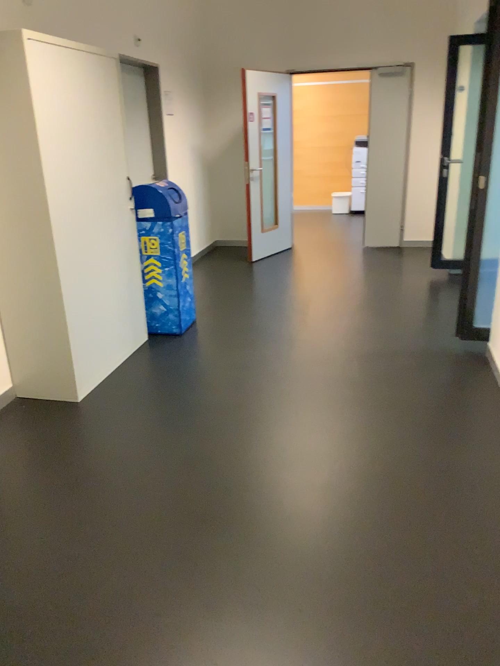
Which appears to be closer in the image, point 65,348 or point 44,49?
point 44,49

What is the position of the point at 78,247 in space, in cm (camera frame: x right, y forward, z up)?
(-94, 303, 43)

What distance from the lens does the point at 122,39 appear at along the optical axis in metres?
4.38

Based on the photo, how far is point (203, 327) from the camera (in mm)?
4207

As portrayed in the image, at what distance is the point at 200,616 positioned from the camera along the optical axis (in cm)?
172

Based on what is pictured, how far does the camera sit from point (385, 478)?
2.36 meters

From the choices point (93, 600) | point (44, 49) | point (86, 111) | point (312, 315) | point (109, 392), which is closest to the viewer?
point (93, 600)

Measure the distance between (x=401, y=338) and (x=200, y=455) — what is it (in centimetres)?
188

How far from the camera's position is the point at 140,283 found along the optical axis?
3.98m

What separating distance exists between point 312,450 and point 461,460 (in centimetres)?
66

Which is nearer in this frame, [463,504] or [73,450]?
[463,504]

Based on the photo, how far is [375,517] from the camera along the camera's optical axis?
6.98 feet

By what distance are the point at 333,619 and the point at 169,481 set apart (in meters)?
0.95

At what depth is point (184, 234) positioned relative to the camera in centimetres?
403

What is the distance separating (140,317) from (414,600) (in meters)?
2.70

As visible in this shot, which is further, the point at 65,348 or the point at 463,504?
the point at 65,348

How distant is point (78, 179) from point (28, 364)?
108cm

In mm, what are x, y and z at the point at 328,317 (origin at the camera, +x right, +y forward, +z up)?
(621, 4316, 65)

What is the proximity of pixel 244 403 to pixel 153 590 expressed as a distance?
1.34 m

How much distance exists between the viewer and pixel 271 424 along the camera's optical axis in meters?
2.82

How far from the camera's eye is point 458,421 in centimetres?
277

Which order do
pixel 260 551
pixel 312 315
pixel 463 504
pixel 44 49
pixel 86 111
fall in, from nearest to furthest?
pixel 260 551, pixel 463 504, pixel 44 49, pixel 86 111, pixel 312 315

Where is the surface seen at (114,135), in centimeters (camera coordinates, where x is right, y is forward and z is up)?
(-80, 330, 114)
